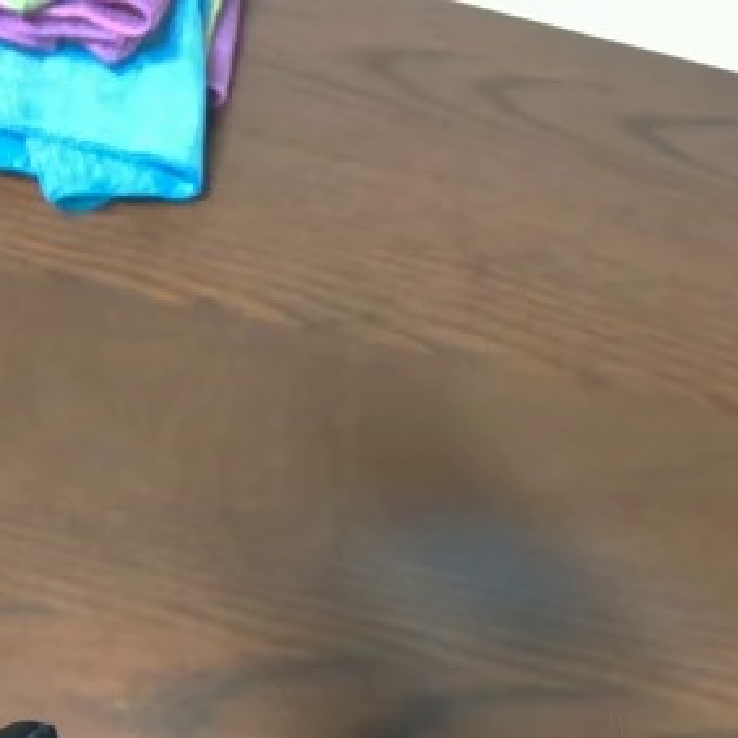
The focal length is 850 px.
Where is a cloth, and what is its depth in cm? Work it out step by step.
Pixel: (87, 126)
Opposite edges: (79, 51), (96, 206)
Apparent size = √((96 − 79)² + (206 − 51)²) = 156 px
Physical size ≈ 8.6 cm
Depth = focal length × physical size / apparent size = 850 × 8.6 / 156 = 46.9 cm
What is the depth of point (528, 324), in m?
0.504
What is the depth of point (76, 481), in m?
0.399
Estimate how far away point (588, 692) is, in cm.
39.9
